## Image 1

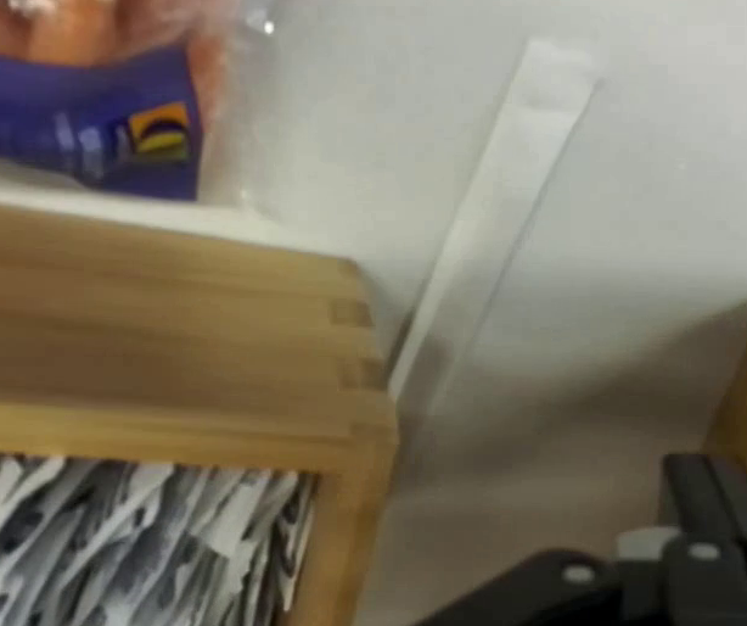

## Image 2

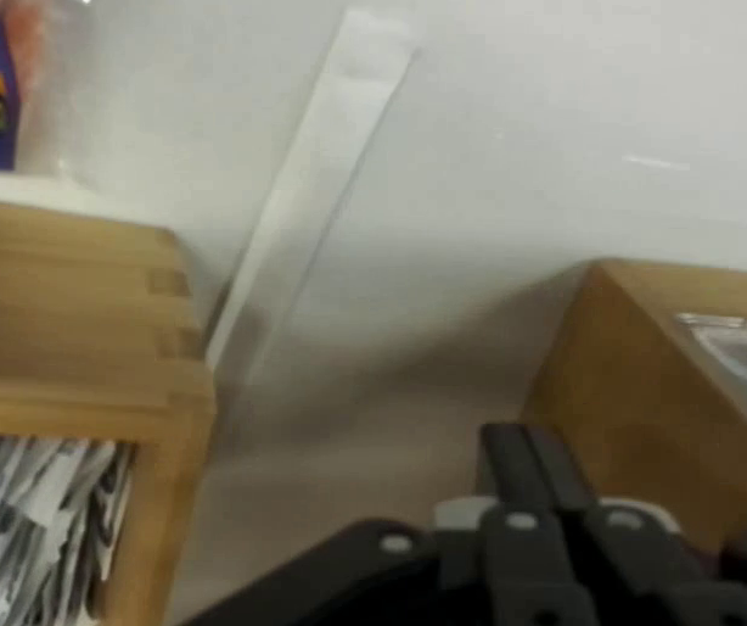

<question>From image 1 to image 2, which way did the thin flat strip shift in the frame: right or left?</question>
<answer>Left</answer>
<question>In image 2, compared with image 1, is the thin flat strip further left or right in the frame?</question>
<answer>Left</answer>
